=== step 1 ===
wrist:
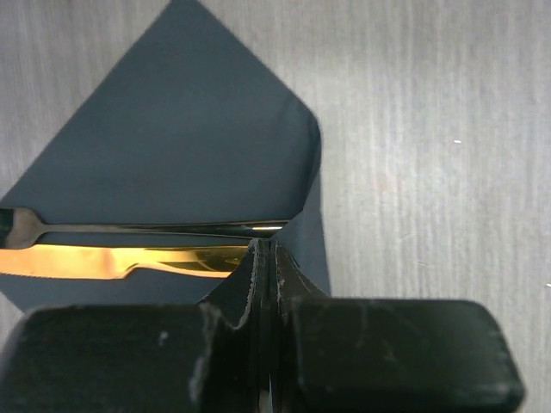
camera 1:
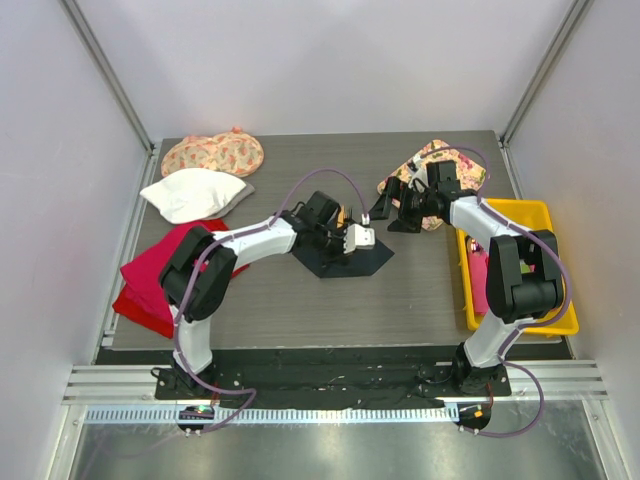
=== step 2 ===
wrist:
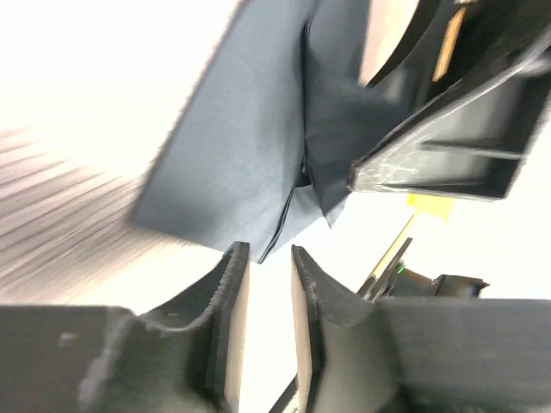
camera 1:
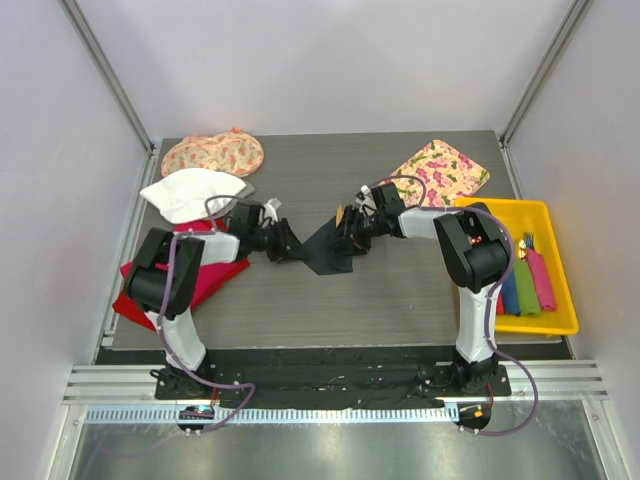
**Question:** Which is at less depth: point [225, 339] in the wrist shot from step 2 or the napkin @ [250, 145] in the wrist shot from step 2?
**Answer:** Pretty sure it's point [225, 339] in the wrist shot from step 2.

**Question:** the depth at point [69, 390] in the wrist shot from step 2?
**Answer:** Maybe 2.9cm.

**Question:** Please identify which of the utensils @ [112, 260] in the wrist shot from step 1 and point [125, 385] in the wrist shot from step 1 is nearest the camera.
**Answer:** Point [125, 385] in the wrist shot from step 1 is in front.

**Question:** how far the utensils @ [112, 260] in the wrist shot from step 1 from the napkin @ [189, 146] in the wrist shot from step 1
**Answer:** Roughly 7.8cm.

